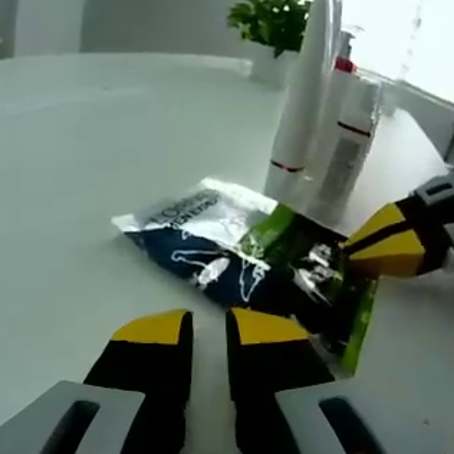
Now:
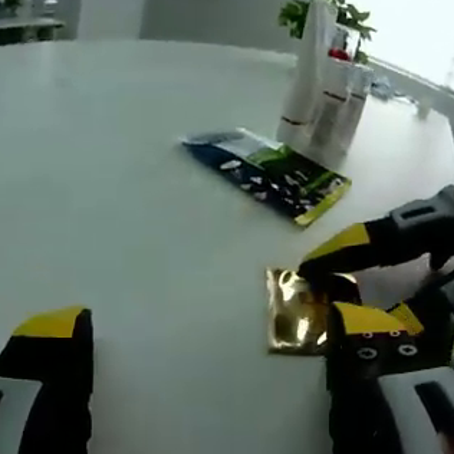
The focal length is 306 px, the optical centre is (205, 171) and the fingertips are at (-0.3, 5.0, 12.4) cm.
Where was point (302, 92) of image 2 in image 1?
[302, 125]
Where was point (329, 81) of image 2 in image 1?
[341, 106]
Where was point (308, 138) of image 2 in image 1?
[313, 190]
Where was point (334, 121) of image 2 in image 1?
[352, 164]
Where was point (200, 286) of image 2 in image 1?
out of view
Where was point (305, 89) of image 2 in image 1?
[306, 121]
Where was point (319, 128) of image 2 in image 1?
[331, 175]
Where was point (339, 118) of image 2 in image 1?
[358, 158]
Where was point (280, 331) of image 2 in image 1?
out of view
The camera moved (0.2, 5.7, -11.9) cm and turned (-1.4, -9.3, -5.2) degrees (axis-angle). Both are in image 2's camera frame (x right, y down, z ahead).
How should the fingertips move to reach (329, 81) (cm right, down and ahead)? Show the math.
In image 1: (341, 106)
Lens distortion: large, but it mostly cancels out here
With the camera's turn undone = (341, 106) rotated by (1.4, 9.3, 5.2) degrees = (413, 108)
Disparity in x = 413 - 329 = 84 px
Pixels from centre = 413 - 205 = 208 px
Depth = (focal length × move right - pixels from centre × move ahead) / disparity = (306 × 0.2 - 208 × (-11.9)) / 84 = (61.2 - (-2475.2)) / 84 = 2536.4 / 84 = 30.2 cm
Right of the camera ≈ 13.5 cm
Down from the camera ≈ -9.8 cm
Offset = (right, down, depth) - fingertips = (13.5, -9.8, 30.2) - (-0.3, 5.0, 12.4) = (13.8, -14.8, 17.8) cm
If I closed now, would that point be between the fingertips? no
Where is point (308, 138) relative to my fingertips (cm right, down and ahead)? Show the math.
In image 1: (313, 190)
Lens distortion: small
With the camera's turn undone = (313, 190) rotated by (1.4, 9.3, 5.2) degrees = (370, 196)
Disparity in x = 370 - 308 = 62 px
Pixels from centre = 370 - 205 = 165 px
Depth = (focal length × move right - pixels from centre × move ahead) / disparity = (306 × 0.2 - 165 × (-11.9)) / 62 = (61.2 - (-1963.5)) / 62 = 2024.7 / 62 = 32.7 cm
Right of the camera ≈ 11.5 cm
Down from the camera ≈ -3.6 cm
Offset = (right, down, depth) - fingertips = (11.5, -3.6, 32.7) - (-0.3, 5.0, 12.4) = (11.8, -8.6, 20.3) cm
If I closed now, would that point be between the fingertips? no
